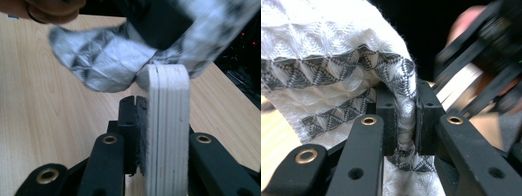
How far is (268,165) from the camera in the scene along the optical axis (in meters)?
0.29

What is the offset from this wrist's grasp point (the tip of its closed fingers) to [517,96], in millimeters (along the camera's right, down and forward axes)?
(86, -3, 21)

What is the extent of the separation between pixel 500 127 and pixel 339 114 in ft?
1.31

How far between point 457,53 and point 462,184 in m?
0.13

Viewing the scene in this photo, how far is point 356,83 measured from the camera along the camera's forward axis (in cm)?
9.6

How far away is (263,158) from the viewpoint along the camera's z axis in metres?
0.30

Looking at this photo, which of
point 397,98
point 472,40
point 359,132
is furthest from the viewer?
point 472,40

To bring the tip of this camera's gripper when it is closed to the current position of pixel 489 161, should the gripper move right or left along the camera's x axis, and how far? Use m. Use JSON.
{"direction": "right", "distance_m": 0.021}

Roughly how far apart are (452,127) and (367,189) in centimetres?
4.0

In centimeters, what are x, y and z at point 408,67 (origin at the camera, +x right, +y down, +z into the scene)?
(0.8, -1.4, 8.4)

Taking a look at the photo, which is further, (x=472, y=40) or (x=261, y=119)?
(x=261, y=119)

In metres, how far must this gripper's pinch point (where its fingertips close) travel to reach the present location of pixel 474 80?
0.07

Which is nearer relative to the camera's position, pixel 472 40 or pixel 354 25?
pixel 354 25

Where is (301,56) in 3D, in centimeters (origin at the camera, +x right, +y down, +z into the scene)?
(-4.3, -2.0, 8.4)

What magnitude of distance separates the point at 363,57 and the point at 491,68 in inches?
4.48

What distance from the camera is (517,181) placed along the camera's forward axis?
47 mm

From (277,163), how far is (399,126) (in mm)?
299

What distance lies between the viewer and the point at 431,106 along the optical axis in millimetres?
80

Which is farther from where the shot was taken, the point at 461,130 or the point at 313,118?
the point at 313,118

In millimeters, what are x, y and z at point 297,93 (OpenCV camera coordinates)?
(-50, -2, 94)

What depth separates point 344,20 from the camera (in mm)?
83

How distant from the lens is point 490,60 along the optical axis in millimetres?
147

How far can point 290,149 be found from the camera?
1.036 ft

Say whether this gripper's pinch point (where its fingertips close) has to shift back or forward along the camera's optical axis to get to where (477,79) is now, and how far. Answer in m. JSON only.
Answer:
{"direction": "forward", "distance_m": 0.033}

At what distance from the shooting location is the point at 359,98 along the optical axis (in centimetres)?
10.3

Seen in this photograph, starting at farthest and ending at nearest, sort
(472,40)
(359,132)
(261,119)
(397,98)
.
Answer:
(261,119)
(472,40)
(397,98)
(359,132)
